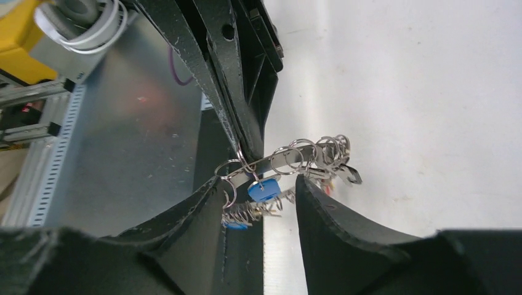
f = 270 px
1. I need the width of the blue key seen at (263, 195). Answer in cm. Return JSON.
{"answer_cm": 2.0}
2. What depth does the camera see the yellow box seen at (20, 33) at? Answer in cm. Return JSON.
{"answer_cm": 175.0}
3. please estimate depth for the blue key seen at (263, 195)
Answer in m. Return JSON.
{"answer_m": 0.179}
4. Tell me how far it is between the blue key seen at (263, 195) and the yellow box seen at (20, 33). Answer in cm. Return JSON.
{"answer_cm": 238.0}
